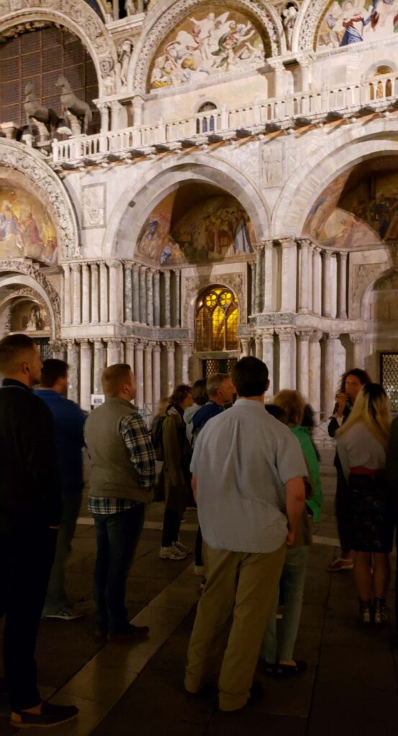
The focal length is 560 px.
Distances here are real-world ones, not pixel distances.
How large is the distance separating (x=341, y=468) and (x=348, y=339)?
1214 cm

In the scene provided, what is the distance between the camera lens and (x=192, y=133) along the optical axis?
53.4 ft

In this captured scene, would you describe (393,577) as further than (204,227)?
No

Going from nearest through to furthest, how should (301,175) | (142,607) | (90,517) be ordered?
(142,607) < (90,517) < (301,175)

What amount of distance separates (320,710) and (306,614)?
139 centimetres

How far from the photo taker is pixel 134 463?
3.78 metres

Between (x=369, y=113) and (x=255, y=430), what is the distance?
1347cm

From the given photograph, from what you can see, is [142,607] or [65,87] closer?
[142,607]

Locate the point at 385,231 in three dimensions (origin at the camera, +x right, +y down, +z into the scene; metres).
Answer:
(5.41, -3.98, 16.25)

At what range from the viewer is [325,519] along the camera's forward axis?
769cm

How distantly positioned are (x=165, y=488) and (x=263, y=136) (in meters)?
12.3

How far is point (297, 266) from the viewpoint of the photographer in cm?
1518

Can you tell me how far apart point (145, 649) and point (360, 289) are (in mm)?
14468

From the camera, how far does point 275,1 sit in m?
16.2

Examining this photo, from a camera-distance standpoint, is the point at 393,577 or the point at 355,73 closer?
the point at 393,577

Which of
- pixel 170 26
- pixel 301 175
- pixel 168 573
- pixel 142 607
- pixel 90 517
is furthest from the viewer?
pixel 170 26

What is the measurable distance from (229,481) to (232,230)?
53.8 feet

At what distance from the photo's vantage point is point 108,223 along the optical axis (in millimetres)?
17234

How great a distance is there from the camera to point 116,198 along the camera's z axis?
17.2m

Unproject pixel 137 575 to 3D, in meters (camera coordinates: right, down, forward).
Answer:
(-0.59, 1.99, 5.38)

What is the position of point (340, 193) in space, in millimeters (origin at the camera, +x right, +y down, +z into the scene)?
(4047, -4981, 15984)

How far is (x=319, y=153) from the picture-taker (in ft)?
47.9

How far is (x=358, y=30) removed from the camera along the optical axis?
51.4 ft
